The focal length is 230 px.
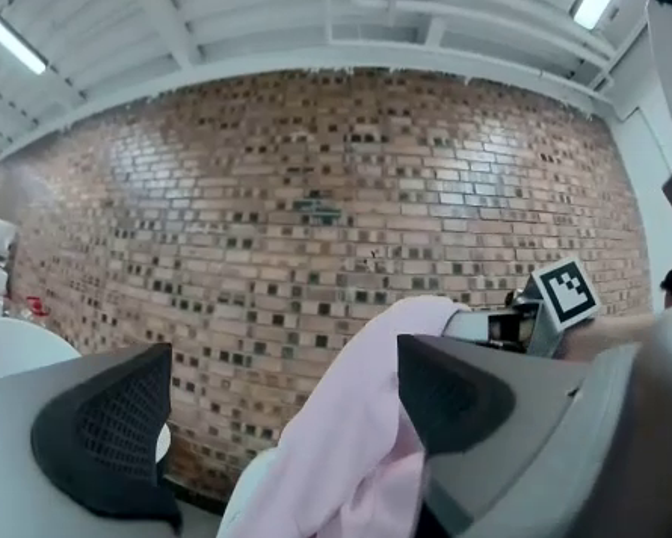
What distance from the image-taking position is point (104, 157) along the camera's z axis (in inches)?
37.75

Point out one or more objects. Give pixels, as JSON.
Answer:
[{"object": "garment", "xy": [339, 482]}]

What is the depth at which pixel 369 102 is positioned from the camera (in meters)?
1.022

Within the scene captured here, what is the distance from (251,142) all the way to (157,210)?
627 mm

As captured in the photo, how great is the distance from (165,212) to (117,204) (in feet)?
1.397

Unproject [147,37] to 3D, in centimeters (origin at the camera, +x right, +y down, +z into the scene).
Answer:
(-139.2, -177.4, 78.9)

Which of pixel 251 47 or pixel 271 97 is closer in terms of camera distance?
pixel 271 97

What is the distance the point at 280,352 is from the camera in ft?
2.901

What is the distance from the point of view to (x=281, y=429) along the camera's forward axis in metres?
0.848

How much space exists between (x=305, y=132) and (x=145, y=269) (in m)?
1.086

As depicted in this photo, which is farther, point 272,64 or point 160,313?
point 272,64

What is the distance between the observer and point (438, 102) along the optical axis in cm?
103.3

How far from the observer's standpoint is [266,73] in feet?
3.420

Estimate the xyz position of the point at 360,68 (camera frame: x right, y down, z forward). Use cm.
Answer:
(20.1, -117.1, 105.2)

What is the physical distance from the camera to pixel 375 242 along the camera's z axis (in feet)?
3.085

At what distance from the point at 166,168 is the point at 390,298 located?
1327 mm

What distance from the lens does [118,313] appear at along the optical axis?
868mm
